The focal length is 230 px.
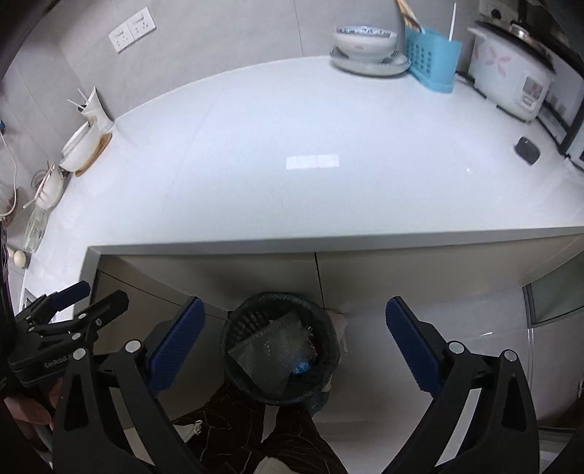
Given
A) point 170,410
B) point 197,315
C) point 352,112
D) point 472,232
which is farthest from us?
point 170,410

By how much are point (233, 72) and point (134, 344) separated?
0.679 meters

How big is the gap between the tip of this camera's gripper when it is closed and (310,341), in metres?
0.581

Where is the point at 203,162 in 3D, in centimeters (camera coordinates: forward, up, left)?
(30.9, 11.7, 14.3)

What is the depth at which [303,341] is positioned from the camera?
623 millimetres

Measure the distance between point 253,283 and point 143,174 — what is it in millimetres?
323

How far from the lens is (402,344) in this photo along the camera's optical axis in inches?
3.30

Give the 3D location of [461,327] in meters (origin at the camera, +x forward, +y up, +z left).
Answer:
(0.820, -0.433, -0.804)

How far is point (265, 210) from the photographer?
0.252 m

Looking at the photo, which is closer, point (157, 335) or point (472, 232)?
point (157, 335)

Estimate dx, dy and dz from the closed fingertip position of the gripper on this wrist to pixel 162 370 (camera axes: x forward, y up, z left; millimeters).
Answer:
(-69, -11, 50)

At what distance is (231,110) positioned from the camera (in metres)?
0.373

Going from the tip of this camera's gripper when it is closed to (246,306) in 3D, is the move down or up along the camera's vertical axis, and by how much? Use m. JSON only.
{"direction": "down", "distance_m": 0.133}

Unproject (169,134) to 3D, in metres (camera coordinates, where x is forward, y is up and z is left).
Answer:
(0.377, 0.217, 0.266)

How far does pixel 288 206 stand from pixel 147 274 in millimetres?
455

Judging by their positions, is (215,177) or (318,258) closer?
(215,177)

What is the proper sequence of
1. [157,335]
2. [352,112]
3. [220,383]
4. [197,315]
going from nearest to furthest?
1. [157,335]
2. [197,315]
3. [352,112]
4. [220,383]

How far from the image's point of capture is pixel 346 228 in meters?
0.228

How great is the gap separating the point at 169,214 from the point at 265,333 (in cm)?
41.1

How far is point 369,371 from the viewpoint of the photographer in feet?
2.704

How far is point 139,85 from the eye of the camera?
0.475m

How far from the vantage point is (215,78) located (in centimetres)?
48.9

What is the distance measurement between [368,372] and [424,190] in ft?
2.906

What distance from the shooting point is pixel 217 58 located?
45.4 cm

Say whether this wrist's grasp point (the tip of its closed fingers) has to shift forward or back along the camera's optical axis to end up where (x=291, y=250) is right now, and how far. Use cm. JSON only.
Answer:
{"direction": "forward", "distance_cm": 12.5}

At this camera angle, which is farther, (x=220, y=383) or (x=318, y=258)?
(x=220, y=383)

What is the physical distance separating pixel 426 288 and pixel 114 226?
67.9 centimetres
